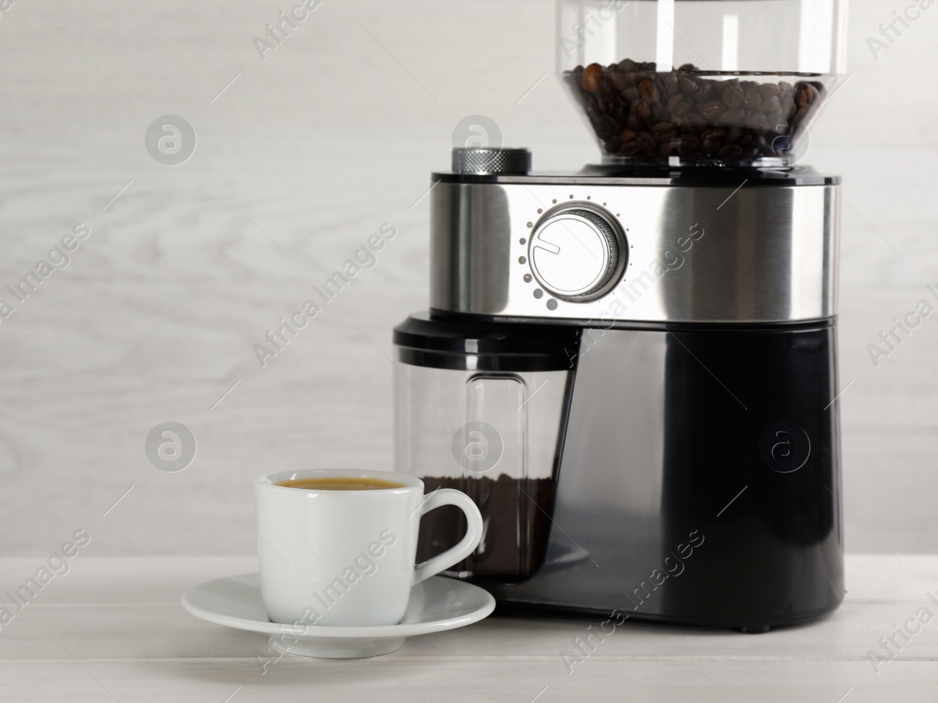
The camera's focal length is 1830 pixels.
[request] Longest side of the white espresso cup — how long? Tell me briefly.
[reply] That's around 0.084m.
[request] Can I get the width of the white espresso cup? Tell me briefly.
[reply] The white espresso cup: about 0.058m.
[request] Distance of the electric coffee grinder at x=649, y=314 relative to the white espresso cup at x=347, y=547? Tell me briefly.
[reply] Straight line: 0.152m.
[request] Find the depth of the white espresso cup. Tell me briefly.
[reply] I'd estimate 0.678m.
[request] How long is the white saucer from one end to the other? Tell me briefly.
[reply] I'd say 0.118m.
